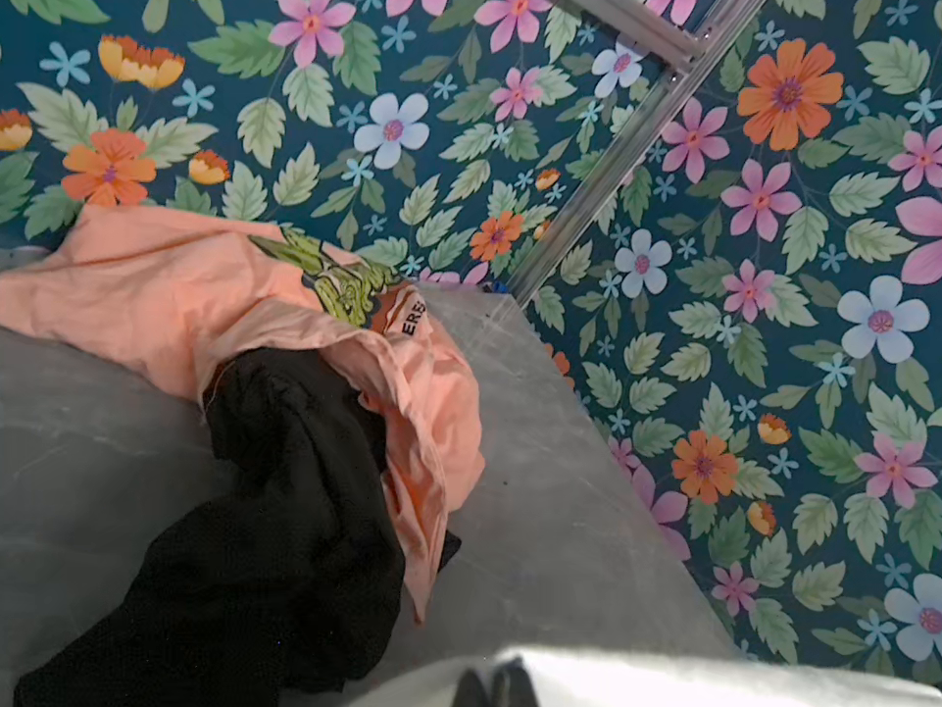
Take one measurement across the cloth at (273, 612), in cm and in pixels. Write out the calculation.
Actual span ≈ 15.5 cm
Endpoints: (158, 537), (365, 673)
Span in pixels = √((365 - 158)² + (673 - 537)²) = 248 px
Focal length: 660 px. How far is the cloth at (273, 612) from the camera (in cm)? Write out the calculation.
Depth = focal length × actual span / span in pixels = 660 × 15.5 / 248 = 41.2 cm
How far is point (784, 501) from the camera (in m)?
0.790
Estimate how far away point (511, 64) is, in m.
0.718
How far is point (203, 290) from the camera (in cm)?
57.1
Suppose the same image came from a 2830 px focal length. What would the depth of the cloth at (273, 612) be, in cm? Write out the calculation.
Depth = focal length × actual span / span in pixels = 2830 × 15.5 / 248 = 176.9 cm
